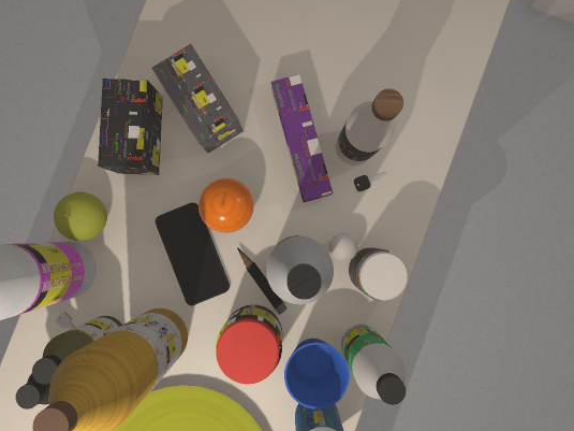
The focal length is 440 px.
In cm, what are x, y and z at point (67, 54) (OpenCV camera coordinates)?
(-77.2, -56.5, 151.6)

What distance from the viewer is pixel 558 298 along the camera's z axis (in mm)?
1487

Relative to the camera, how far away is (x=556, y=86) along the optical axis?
1515 mm

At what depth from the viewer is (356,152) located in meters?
0.584

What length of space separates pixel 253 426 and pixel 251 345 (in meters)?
0.165

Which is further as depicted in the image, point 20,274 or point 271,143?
point 271,143

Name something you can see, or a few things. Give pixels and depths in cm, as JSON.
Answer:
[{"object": "ball", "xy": [343, 246], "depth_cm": 63.6}, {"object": "box", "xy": [130, 127], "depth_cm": 60.7}, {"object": "jar", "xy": [249, 344], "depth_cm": 56.8}]

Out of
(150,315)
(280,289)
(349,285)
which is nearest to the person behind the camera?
(280,289)

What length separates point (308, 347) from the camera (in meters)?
0.669

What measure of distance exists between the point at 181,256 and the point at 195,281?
1.71 inches

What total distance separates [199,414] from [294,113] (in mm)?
475

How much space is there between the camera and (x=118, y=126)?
60.7 centimetres

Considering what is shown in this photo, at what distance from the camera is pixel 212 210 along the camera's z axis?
60.8 centimetres

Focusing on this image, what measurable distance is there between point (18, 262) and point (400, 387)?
0.447 m

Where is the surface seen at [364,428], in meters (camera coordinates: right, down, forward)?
(0.258, 0.710, 1.468)

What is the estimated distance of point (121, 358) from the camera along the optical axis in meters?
0.442

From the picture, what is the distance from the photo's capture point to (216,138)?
632 millimetres

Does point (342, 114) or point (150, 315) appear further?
point (342, 114)
